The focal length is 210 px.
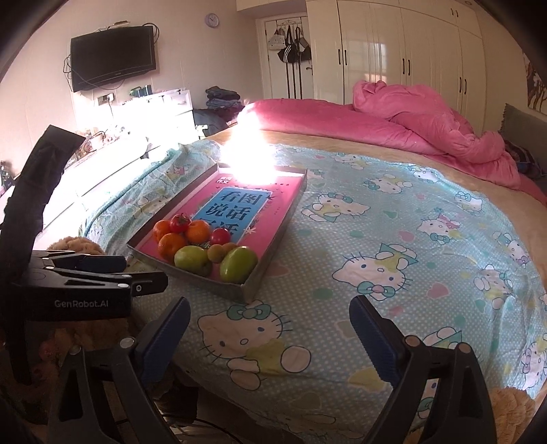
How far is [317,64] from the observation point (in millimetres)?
1881

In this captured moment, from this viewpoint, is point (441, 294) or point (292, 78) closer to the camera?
point (441, 294)

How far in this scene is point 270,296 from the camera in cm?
24.0

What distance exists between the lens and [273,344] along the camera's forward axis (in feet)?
0.635

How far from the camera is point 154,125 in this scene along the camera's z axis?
3.805 ft

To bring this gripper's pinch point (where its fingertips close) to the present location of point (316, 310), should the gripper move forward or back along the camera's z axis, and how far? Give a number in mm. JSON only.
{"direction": "forward", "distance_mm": 91}

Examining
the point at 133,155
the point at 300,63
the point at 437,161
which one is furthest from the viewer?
the point at 300,63

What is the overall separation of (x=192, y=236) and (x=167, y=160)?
0.522m

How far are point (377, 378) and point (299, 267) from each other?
168 mm

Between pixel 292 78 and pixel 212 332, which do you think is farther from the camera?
pixel 292 78

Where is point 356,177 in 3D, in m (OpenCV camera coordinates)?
(0.202, -0.146, 0.457)

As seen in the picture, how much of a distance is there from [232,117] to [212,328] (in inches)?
83.90

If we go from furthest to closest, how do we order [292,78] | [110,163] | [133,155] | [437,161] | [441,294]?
[292,78] > [133,155] > [110,163] > [437,161] > [441,294]

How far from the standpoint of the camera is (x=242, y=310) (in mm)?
229

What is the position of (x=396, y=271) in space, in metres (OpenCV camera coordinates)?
(0.170, 0.044, 0.246)

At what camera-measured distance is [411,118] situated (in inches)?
23.21

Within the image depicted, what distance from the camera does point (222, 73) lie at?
1920 millimetres

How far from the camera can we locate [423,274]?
232 mm

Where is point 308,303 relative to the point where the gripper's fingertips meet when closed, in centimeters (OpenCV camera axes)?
(4.2, 3.7, 9.9)

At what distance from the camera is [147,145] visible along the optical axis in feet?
3.772

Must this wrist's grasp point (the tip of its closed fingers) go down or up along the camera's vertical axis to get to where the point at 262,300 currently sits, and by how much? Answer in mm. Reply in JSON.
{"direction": "down", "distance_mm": 35}

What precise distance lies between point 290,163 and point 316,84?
96.31 inches

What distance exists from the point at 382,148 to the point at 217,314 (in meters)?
0.743

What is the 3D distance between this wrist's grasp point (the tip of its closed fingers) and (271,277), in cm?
13.4

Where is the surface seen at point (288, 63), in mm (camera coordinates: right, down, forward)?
(263, -2697, 2384)

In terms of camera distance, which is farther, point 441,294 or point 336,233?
point 336,233

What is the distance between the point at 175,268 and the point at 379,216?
1.097 ft
